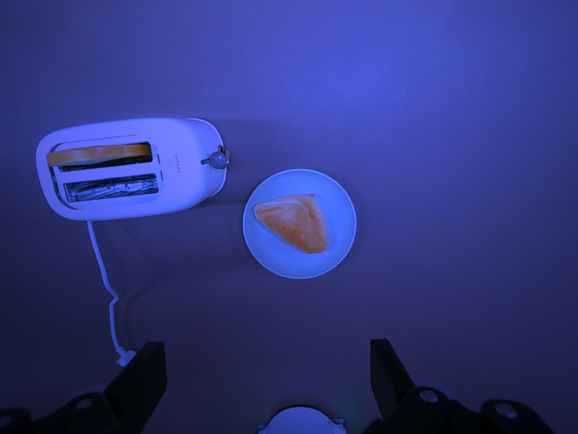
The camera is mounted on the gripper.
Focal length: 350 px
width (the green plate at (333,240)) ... 20.3 cm
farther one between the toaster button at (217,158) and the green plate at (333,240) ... The green plate
